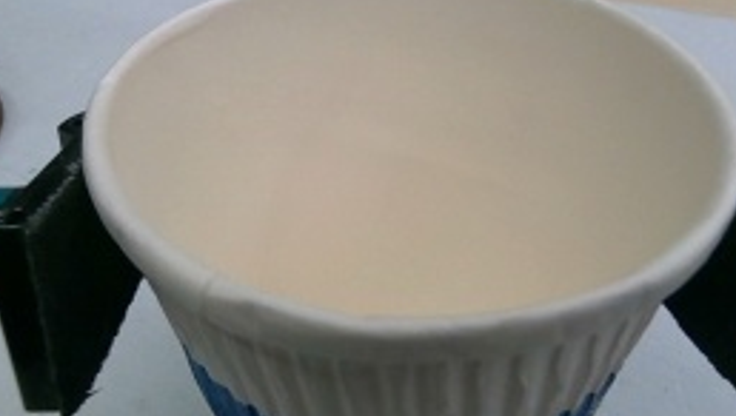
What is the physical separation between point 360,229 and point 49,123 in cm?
18.4

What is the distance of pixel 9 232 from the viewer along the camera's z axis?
6.6cm

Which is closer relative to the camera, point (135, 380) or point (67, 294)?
point (67, 294)

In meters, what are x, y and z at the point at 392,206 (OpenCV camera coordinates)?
(0.004, 0.000, 0.105)

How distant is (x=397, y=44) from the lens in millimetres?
100

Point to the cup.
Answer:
(400,257)

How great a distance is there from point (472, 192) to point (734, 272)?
1.50 inches

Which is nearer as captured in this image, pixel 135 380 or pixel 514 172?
pixel 514 172

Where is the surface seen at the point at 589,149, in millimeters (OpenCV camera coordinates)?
(33, -9, 93)

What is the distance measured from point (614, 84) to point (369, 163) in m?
0.039

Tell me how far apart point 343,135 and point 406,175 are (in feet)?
0.041

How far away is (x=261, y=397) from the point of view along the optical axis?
0.067 meters

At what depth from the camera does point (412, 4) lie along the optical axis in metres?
0.099

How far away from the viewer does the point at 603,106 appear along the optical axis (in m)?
0.091

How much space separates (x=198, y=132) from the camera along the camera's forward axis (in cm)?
8.7

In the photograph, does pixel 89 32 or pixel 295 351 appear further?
pixel 89 32

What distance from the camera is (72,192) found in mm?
75

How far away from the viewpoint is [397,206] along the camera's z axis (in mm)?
105
